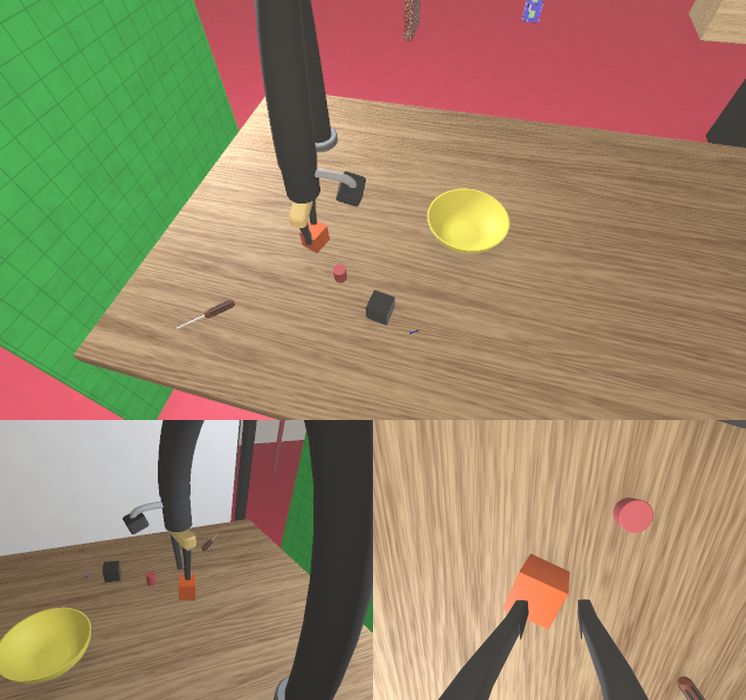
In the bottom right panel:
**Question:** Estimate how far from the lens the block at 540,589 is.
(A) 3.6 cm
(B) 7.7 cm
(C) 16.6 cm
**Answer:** C

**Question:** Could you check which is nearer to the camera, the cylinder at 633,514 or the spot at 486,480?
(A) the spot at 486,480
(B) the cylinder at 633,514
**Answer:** B

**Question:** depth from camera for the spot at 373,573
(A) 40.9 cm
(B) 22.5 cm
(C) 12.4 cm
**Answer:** B

